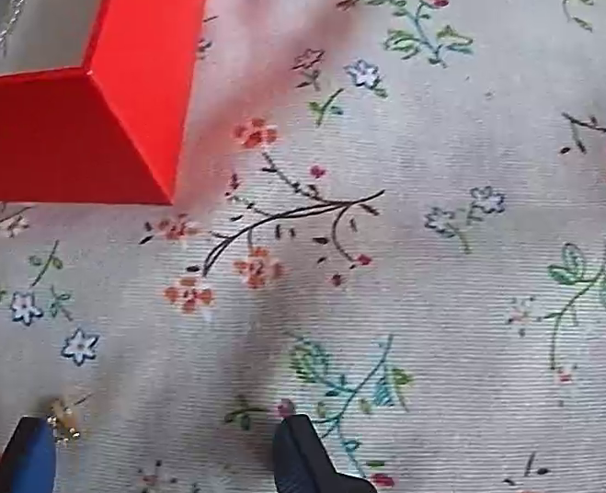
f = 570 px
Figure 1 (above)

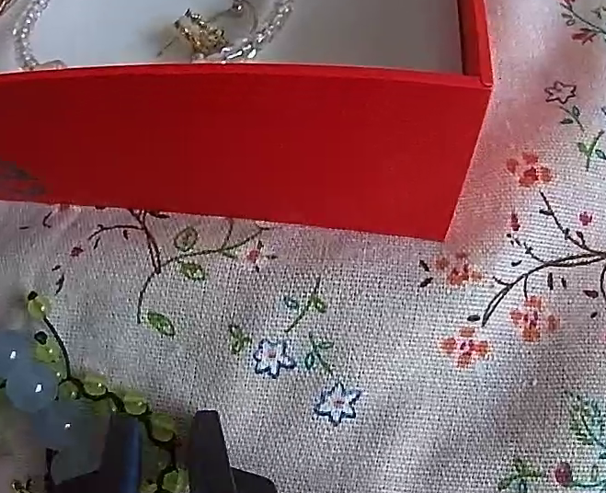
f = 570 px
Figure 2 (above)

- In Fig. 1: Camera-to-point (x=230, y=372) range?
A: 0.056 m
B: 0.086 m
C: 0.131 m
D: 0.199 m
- C
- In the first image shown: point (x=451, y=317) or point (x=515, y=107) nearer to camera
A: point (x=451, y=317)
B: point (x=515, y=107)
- A
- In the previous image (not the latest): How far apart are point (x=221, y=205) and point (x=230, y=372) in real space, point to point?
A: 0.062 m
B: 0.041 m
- B
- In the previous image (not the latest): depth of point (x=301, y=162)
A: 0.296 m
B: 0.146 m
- B
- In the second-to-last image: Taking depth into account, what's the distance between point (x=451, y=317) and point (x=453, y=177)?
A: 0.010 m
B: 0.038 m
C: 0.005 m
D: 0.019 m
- B
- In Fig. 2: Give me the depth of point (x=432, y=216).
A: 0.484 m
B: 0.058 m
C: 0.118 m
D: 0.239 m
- C
